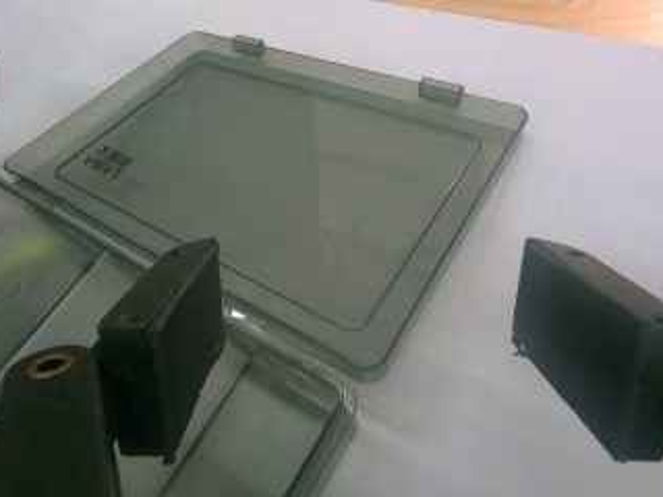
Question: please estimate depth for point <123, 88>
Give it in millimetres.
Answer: 272 mm

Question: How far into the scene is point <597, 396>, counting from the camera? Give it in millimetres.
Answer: 72 mm

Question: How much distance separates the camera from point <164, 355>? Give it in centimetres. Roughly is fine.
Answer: 7 cm

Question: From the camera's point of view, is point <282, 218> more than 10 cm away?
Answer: Yes

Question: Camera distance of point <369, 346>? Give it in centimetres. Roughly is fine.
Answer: 16 cm

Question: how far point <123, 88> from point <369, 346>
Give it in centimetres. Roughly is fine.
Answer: 22 cm

